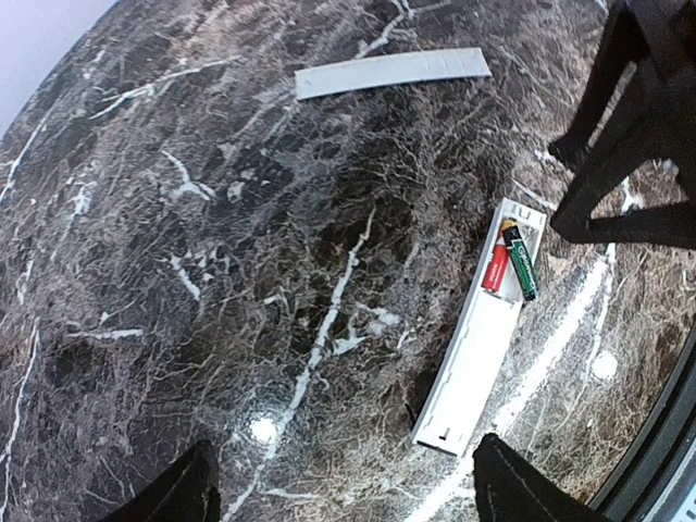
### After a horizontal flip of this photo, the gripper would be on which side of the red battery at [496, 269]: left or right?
Right

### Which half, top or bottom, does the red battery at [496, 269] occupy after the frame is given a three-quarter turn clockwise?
Top

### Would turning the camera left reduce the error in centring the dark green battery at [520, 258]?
No

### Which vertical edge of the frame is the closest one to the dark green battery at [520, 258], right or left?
Right

